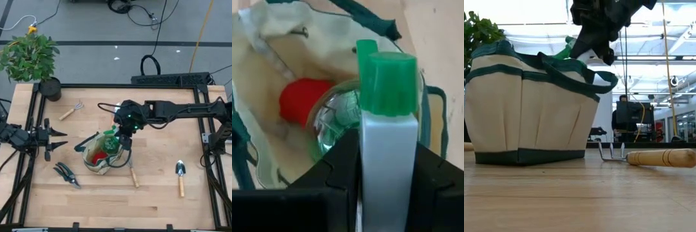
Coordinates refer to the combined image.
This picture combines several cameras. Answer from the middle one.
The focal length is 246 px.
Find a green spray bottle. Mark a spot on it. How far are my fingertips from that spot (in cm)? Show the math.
Where the fingertips would meet: at (372, 138), depth ≈ 10.9 cm
Green spray bottle: at (387, 99), depth ≈ 7.0 cm
Ahead = object depth - fingertip depth = 7.0 - 10.9 = -3.9 cm
Right of the fingertips ≈ 0.0 cm
Down from the fingertips ≈ -1.8 cm
Distance = √(ahead² + right² + down²) = √((-3.9)² + 0.0² + (-1.8)²) = 4.3 cm
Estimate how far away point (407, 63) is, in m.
0.068
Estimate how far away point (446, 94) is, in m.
0.277
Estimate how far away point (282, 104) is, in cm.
22.6
